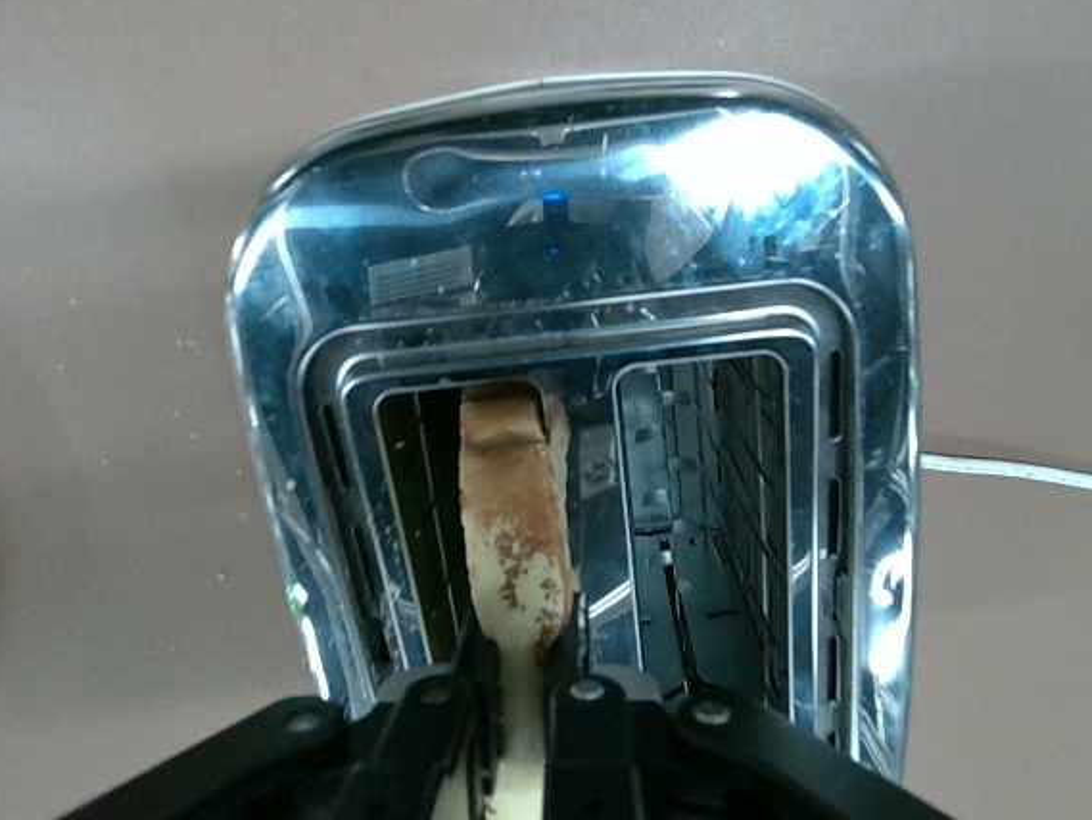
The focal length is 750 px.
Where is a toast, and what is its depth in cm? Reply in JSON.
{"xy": [517, 534], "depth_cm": 13.5}
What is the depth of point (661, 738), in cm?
11.2
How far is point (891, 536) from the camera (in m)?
0.172
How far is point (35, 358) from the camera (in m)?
0.347
